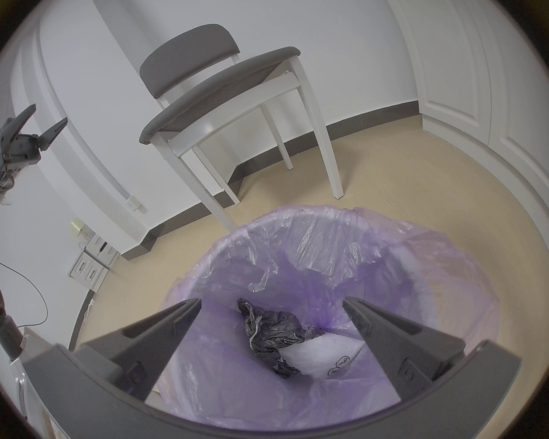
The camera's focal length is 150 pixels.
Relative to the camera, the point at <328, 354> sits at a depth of 7.1 inches.
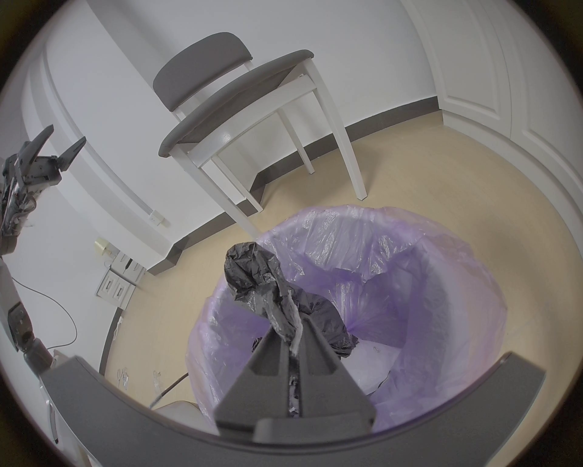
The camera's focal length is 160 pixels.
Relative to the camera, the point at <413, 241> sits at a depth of 3.8 inches.
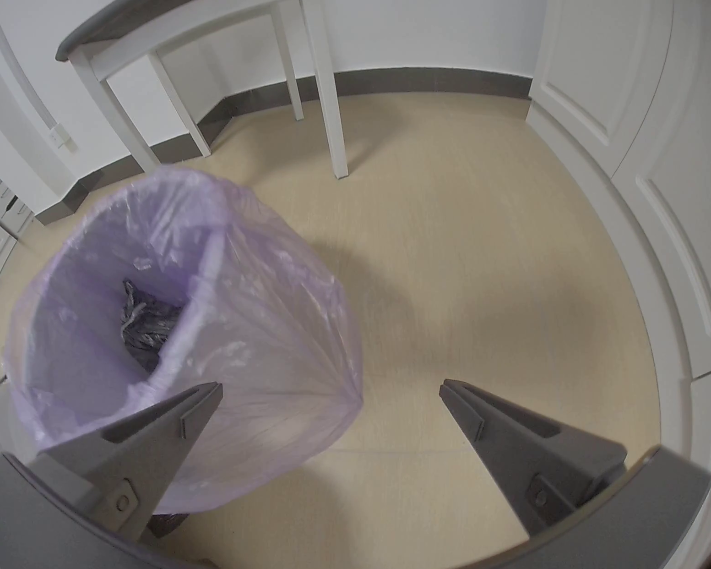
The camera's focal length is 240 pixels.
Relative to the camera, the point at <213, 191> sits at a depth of 4.9 inches.
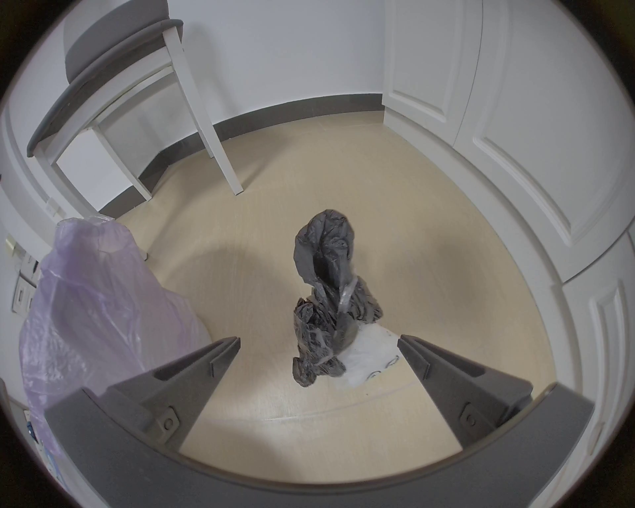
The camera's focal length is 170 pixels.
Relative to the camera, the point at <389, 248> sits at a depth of 11.7 inches.
